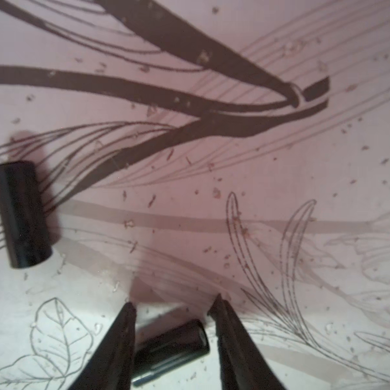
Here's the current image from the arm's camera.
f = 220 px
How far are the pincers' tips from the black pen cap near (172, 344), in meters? 0.012
